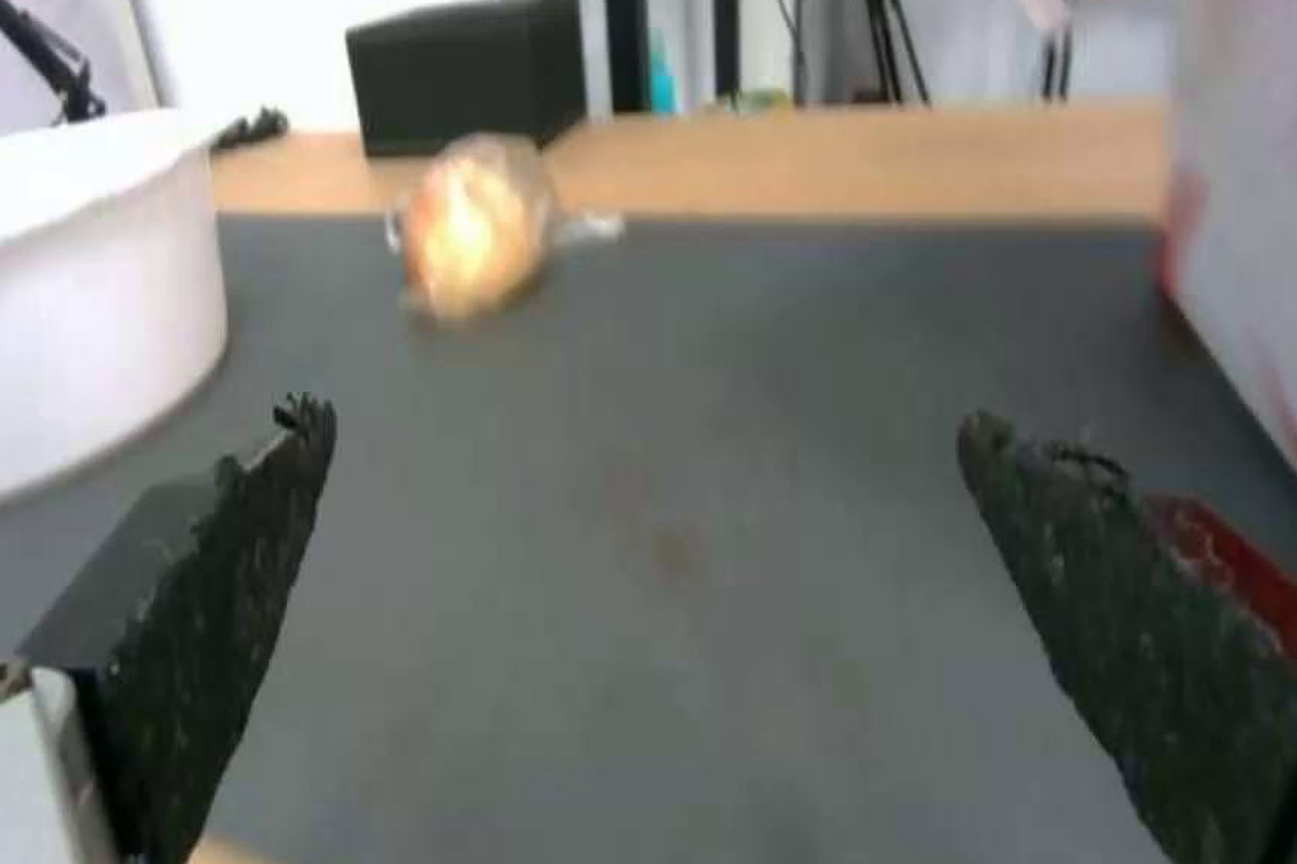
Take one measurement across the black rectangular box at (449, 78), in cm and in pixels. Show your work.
True span ≈ 22.3 cm
Edges: (356, 88), (582, 65)
Span in pixels = √((582 − 356)² + (88 − 65)²) = 227 px
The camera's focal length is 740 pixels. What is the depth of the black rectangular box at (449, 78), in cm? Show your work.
Depth = focal length × true span / span in pixels = 740 × 22.3 / 227 = 72.7 cm
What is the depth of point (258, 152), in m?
0.857
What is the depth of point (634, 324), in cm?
39.3
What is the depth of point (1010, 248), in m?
0.400
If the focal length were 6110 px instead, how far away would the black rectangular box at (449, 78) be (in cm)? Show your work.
Depth = focal length × true span / span in pixels = 6110 × 22.3 / 227 = 600.2 cm
